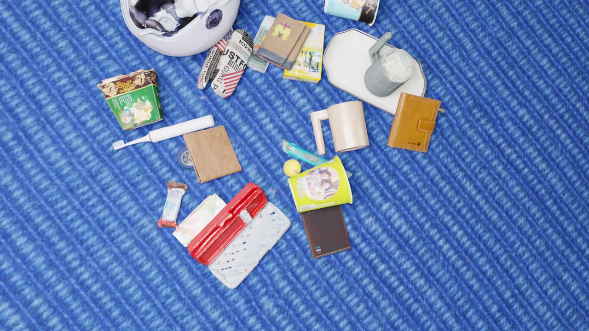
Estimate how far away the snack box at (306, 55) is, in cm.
100.7
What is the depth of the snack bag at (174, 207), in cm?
91.1
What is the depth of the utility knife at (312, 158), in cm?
98.7
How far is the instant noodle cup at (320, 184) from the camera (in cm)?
93.5
